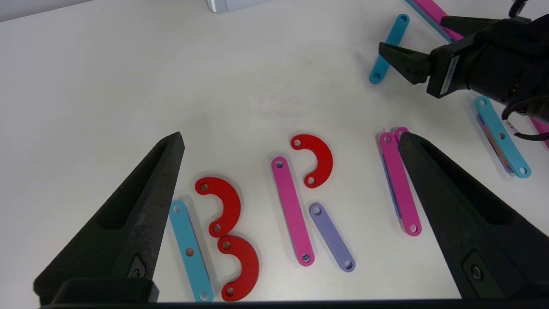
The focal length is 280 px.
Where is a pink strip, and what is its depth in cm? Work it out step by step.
Pixel: (279, 164)
Endpoints: (277, 157), (307, 265)
Size in the image = sqrt((307 - 277)^2 + (265 - 157)^2) = 112 px
Real size: about 13.2 cm
Depth = focal length * real size / size in the image = 280 * 13.2 / 112 = 33.0 cm
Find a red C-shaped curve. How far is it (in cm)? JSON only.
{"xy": [214, 186], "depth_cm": 32.9}
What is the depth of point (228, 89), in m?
0.361
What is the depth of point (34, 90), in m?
0.346
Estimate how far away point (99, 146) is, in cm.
33.6
